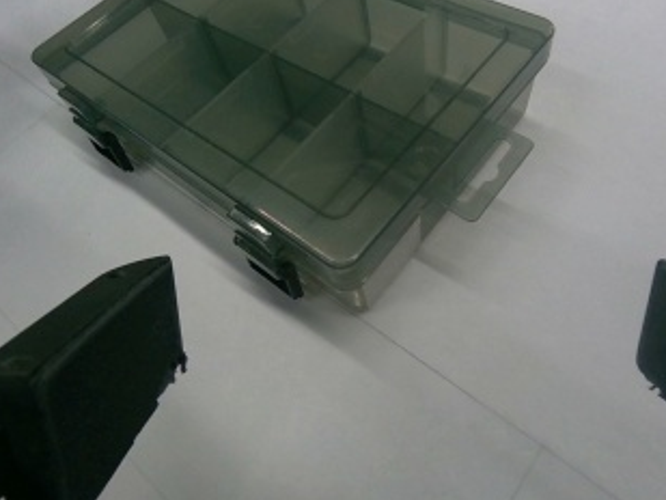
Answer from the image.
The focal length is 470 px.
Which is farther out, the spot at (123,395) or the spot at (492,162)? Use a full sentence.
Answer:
Between the spot at (123,395) and the spot at (492,162), the greater distance from the camera belongs to the spot at (492,162).
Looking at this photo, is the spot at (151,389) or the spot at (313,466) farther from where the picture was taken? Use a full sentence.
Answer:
Checking the spot at (151,389) against the spot at (313,466), the farther from the camera turns out to be the spot at (313,466).
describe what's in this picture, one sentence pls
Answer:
A translucent storage box with internal dividers and two dark latches sits on a white surface, with black gripper fingers at the left and right edges.
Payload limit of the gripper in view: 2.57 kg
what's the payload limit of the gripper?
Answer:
The gripper's payload limit is 2.57 kg.
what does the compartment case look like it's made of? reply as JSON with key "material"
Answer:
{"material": "plastic"}
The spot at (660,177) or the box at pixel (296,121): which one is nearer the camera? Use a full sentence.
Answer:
Of the spot at (660,177) and the box at pixel (296,121), the one in front from the camera's view is the spot at (660,177).
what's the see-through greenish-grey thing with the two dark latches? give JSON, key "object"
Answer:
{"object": "compartment storage box"}
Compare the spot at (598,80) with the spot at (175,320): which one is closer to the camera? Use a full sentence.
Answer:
When the spot at (598,80) and the spot at (175,320) are compared by distance to the camera, the closer is the spot at (175,320).
